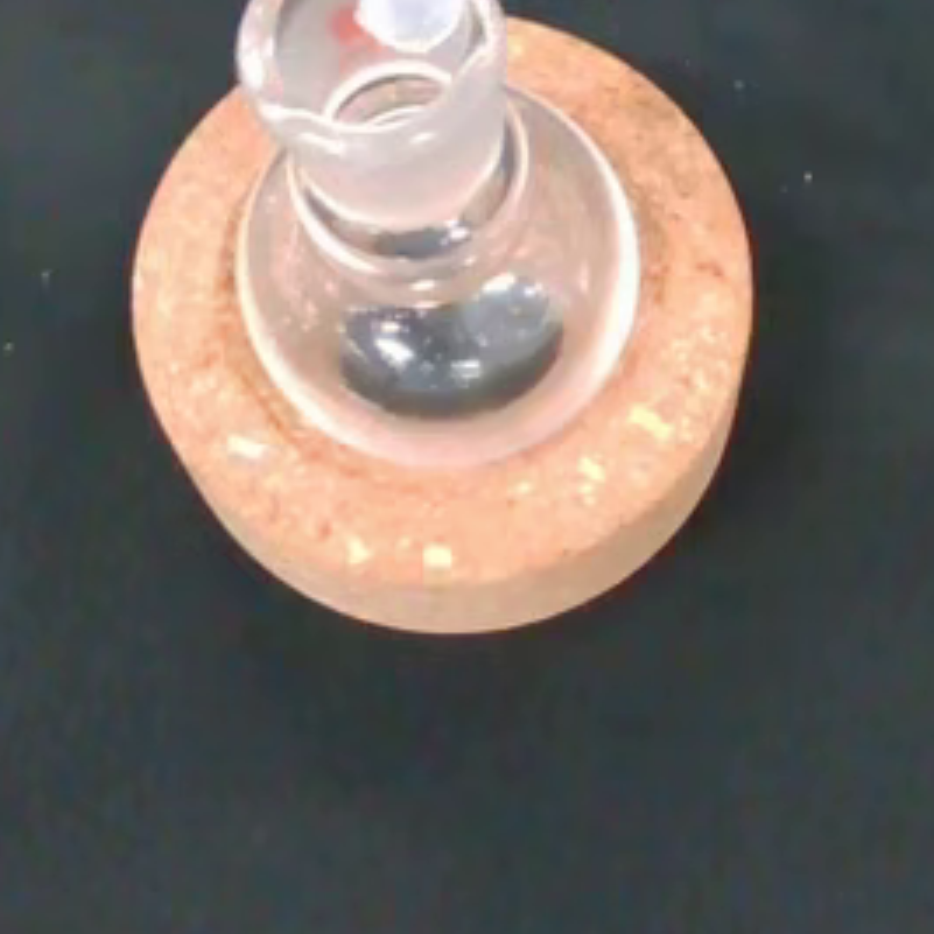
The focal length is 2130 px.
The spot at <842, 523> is 0 millimeters above the tabletop.
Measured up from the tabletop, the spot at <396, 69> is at 86 millimeters.
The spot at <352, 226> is 63 millimeters above the tabletop.
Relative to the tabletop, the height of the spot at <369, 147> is 83 millimeters.
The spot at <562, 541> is 26 millimeters above the tabletop.
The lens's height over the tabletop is 281 millimeters.
